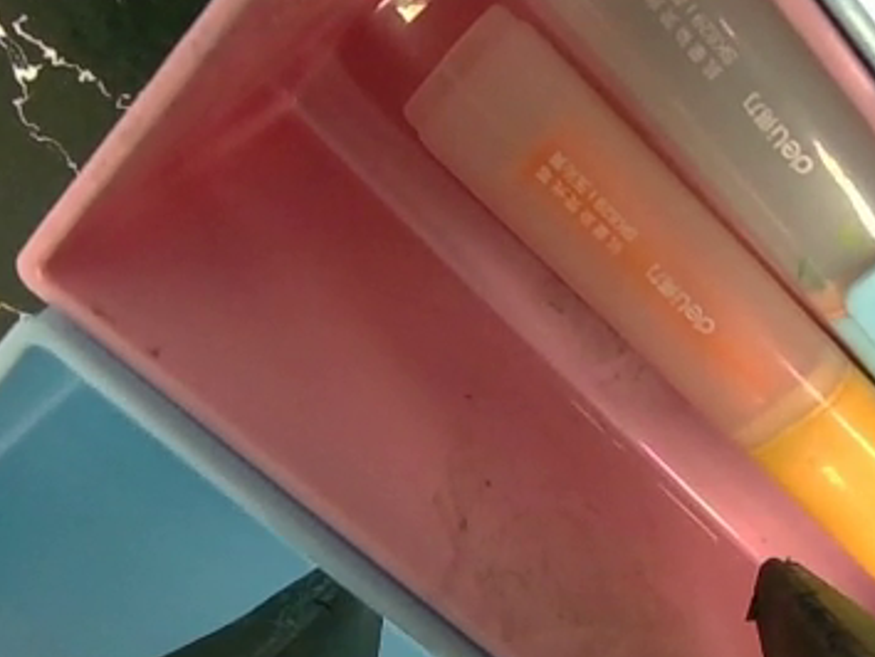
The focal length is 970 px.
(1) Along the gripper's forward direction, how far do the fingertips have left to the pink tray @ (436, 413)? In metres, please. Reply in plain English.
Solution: The along-axis distance from the fingertips to the pink tray @ (436, 413) works out to 0.011 metres.
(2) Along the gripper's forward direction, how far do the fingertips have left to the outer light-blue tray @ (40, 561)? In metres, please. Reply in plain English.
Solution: The along-axis distance from the fingertips to the outer light-blue tray @ (40, 561) works out to 0.006 metres.
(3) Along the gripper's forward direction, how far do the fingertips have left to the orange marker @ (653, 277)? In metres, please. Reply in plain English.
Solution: The along-axis distance from the fingertips to the orange marker @ (653, 277) works out to 0.033 metres.
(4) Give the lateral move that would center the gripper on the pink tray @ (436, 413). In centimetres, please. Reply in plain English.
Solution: The lateral offset of the pink tray @ (436, 413) from the gripper fingertips is 1.9 centimetres left.
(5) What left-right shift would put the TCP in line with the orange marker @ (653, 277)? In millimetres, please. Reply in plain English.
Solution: Relative to the jaws, the side-to-side position of the orange marker @ (653, 277) is 12 millimetres right.
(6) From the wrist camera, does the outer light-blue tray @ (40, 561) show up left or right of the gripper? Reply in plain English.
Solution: Compared with the jaws, the outer light-blue tray @ (40, 561) is off to the left.
